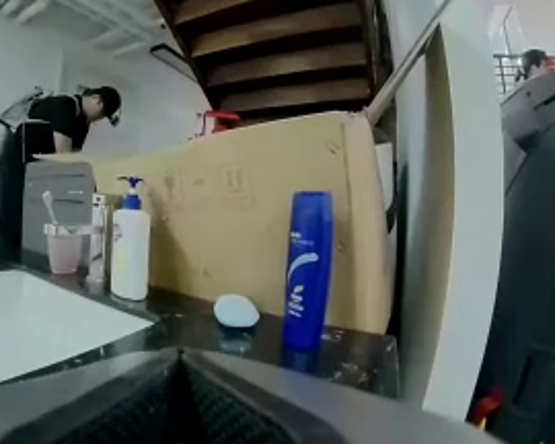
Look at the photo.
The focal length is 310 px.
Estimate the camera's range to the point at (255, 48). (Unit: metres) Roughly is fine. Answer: 2.1 metres
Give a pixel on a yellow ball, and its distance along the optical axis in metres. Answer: not in frame
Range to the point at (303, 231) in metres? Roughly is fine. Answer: 0.4 metres
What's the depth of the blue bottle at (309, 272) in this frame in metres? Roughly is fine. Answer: 0.4 metres
